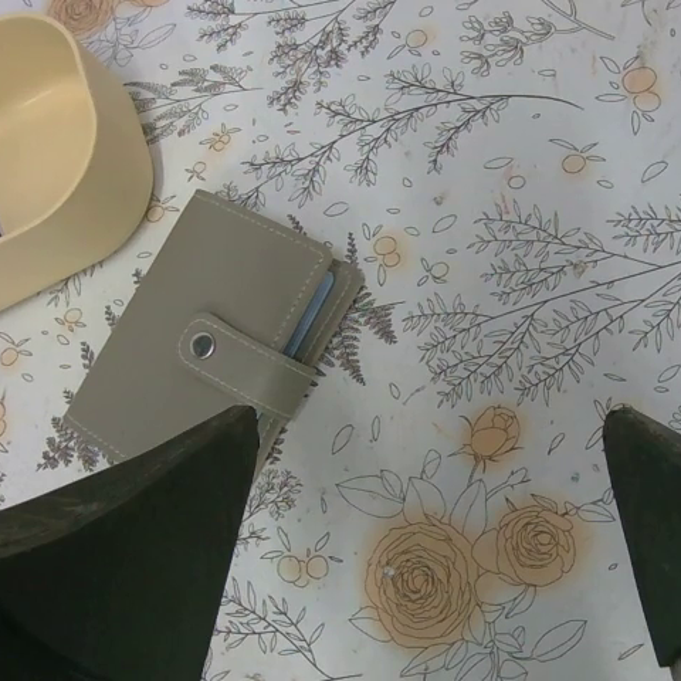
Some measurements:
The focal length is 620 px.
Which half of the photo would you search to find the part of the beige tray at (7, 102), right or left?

left

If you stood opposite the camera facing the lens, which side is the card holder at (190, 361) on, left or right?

right

